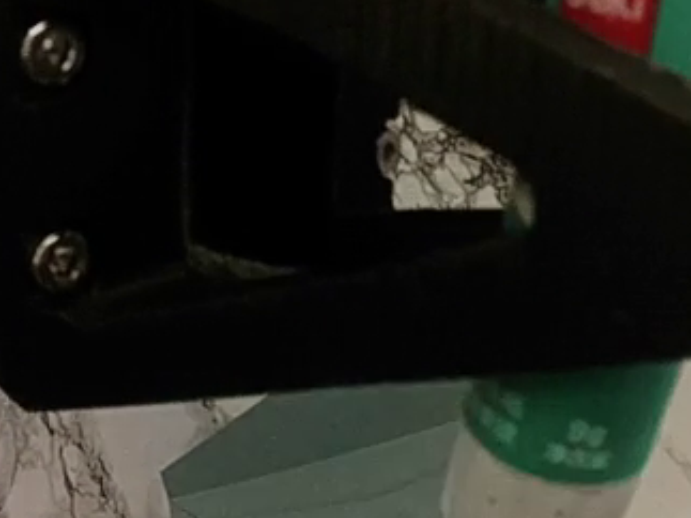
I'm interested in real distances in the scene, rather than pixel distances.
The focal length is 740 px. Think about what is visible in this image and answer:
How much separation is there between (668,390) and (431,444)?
334 millimetres

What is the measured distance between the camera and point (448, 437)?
1.252ft

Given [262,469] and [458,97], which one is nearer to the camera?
[458,97]

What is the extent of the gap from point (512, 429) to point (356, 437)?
331 millimetres

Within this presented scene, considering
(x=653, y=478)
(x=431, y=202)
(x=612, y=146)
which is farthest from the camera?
(x=431, y=202)

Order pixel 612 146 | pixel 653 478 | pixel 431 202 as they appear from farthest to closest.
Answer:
pixel 431 202 → pixel 653 478 → pixel 612 146

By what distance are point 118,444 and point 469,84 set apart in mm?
400

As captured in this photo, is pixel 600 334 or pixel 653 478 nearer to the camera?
pixel 600 334

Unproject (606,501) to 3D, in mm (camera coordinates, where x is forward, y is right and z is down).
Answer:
(63, 24, 23)

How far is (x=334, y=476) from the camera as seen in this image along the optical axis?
1.237 ft

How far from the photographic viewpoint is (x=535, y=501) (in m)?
0.063

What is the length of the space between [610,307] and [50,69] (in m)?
0.055

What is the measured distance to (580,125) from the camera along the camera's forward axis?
45 mm

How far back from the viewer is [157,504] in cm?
38.2

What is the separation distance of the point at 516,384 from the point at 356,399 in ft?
1.066

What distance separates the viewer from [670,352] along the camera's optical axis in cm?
4.6

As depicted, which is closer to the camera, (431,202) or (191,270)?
(191,270)

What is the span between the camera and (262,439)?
0.378 meters

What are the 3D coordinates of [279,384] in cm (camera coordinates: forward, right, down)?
(6.6, -0.6, 1.1)

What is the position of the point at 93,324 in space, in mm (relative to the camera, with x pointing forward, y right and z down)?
(74, -26, 7)

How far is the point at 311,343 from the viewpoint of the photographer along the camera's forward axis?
0.063 metres

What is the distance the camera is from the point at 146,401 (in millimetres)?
75

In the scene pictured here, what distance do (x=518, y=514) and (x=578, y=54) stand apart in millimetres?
42
